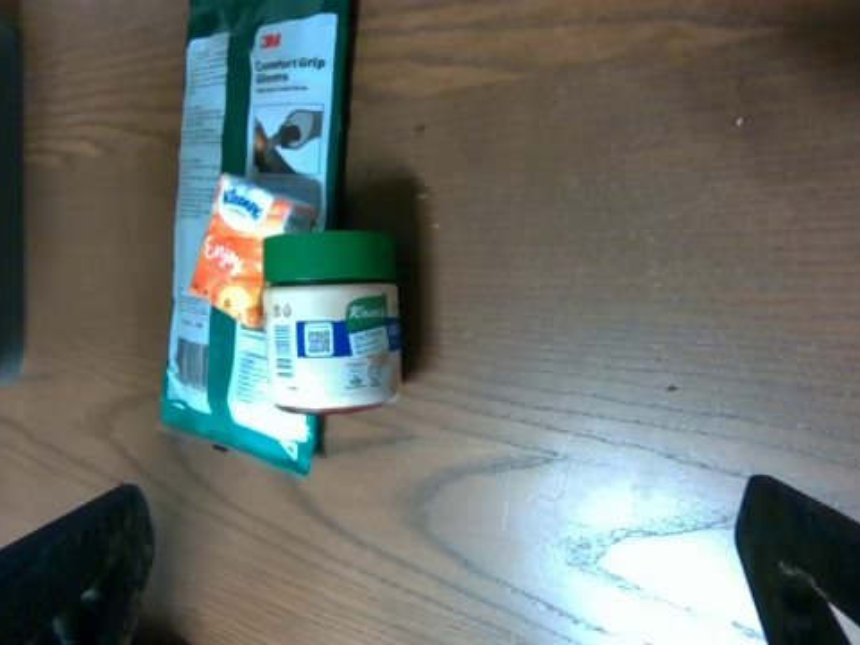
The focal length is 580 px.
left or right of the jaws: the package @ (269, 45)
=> left
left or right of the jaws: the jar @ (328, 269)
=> left
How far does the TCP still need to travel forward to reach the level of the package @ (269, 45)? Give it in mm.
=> around 297 mm
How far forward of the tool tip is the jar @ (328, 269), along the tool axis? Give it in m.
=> around 0.177 m
